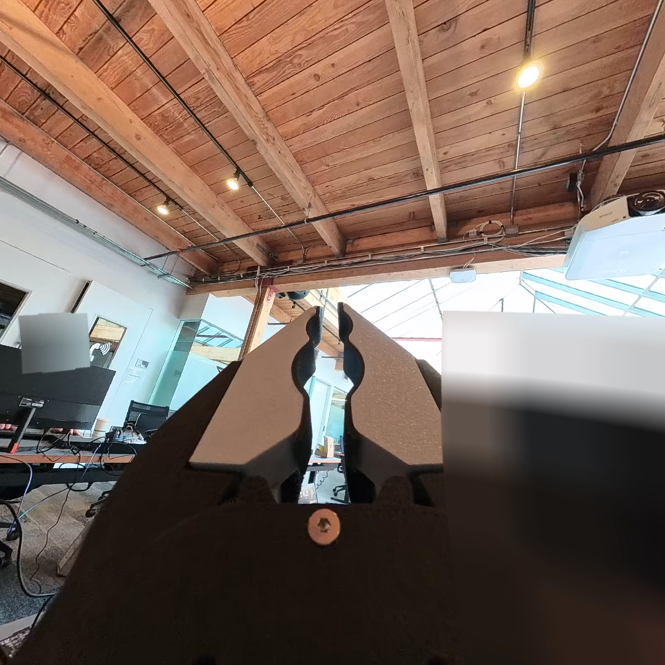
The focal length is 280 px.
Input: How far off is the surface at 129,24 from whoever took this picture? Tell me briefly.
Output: That's 196 centimetres.
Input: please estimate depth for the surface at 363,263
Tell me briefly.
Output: Estimated at 343 centimetres.
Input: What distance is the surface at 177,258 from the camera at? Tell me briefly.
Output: It's 476 centimetres away.
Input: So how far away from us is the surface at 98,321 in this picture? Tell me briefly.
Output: Depth: 389 centimetres.
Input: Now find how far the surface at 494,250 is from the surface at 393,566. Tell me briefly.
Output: That's roughly 324 centimetres.
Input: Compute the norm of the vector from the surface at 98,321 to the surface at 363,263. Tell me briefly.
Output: 373 centimetres or so.
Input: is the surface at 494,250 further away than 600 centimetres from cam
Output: no
